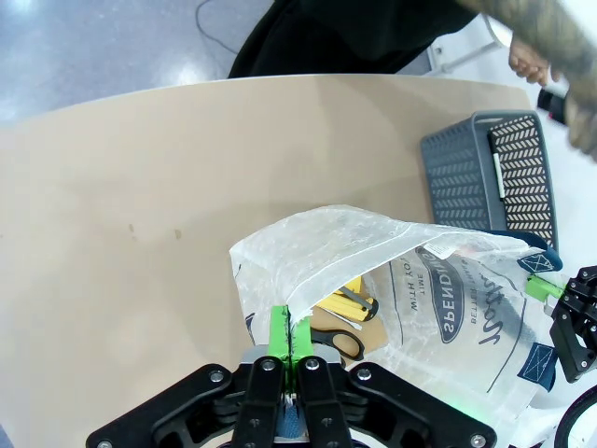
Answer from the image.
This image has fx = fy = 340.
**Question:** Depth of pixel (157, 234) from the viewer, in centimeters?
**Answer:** 39 cm.

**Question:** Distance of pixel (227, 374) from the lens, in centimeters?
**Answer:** 10 cm.

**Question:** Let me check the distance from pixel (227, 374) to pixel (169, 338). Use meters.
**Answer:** 0.34 m.

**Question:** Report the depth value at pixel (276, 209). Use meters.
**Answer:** 0.45 m.

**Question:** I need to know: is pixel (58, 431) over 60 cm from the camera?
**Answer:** No.

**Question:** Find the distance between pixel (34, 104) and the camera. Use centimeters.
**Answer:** 101 cm.

